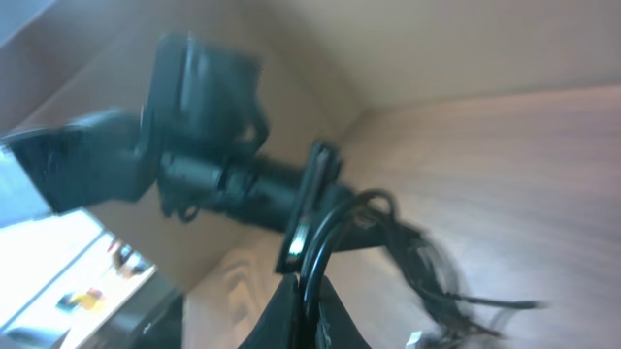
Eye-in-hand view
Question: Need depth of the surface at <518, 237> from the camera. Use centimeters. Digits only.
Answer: 34.8

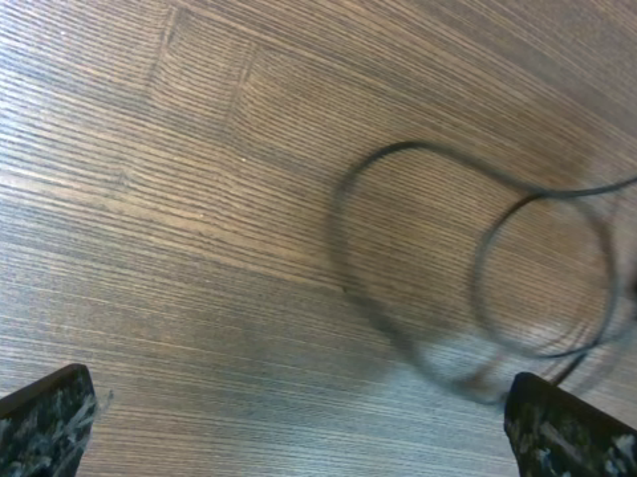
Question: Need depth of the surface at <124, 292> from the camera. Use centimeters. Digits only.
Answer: 19.5

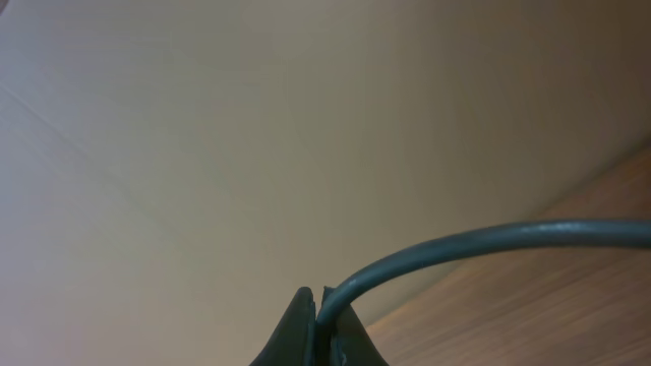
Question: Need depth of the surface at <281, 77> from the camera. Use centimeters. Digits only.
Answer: 45.5

